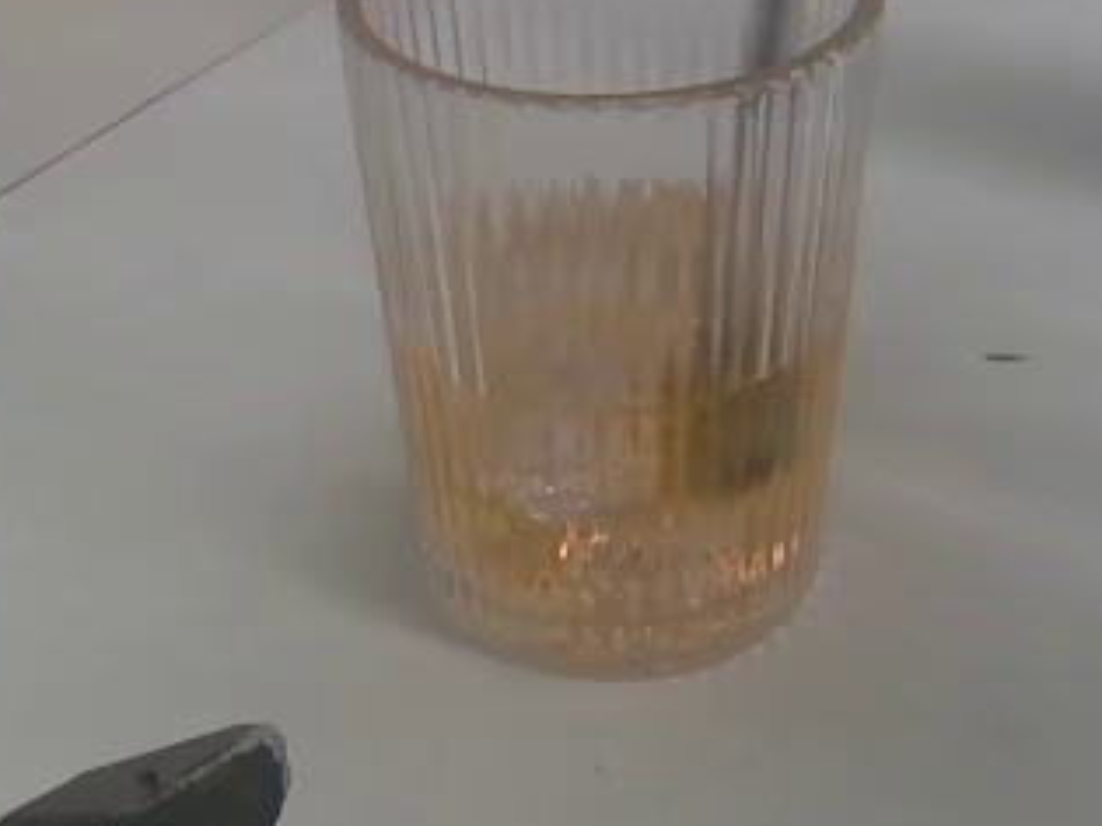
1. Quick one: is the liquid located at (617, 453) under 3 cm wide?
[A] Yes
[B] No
B
